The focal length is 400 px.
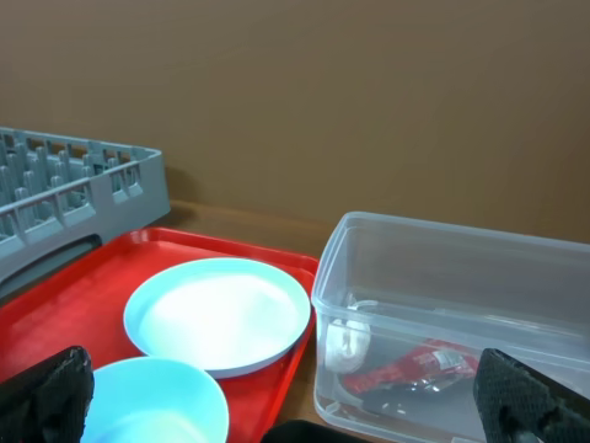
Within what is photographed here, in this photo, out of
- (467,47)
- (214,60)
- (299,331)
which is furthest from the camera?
(214,60)

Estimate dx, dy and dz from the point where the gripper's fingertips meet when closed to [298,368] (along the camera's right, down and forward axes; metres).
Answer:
(0.005, 0.096, 0.259)

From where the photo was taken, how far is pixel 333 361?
1.048 ft

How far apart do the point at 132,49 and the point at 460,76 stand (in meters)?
0.498

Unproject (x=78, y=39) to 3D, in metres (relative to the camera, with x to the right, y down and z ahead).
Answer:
(-0.366, -0.306, 0.656)

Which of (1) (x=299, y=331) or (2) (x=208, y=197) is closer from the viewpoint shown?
(1) (x=299, y=331)

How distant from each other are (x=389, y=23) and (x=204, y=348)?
44.9cm

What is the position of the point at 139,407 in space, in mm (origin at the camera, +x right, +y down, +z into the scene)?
(-114, 137, 288)

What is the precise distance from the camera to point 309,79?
569 mm

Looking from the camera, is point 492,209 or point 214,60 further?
point 214,60

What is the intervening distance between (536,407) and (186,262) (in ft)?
1.543

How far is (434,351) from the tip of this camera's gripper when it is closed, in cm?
21.1

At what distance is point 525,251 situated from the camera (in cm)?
39.3

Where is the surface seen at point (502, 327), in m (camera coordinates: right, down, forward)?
(0.216, 0.111, 0.420)

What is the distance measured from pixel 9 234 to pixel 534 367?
48.8 centimetres

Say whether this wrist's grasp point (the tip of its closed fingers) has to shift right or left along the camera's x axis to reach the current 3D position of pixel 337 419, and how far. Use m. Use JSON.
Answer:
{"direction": "right", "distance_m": 0.035}

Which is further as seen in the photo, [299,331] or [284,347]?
[299,331]

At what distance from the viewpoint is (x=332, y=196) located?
62.3 cm

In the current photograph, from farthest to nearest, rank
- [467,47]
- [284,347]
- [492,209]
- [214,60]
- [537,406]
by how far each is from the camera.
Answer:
[214,60], [492,209], [467,47], [284,347], [537,406]

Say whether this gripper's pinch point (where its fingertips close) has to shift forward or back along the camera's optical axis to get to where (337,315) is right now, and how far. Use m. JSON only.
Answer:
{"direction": "forward", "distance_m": 0.187}

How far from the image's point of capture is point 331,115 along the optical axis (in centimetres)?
57.8

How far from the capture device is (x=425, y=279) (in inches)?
16.95

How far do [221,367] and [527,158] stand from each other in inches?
18.12

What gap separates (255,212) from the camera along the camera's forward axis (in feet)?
2.211

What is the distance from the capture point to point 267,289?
453 millimetres

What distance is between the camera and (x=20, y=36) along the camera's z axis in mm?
687

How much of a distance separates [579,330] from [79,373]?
474 millimetres
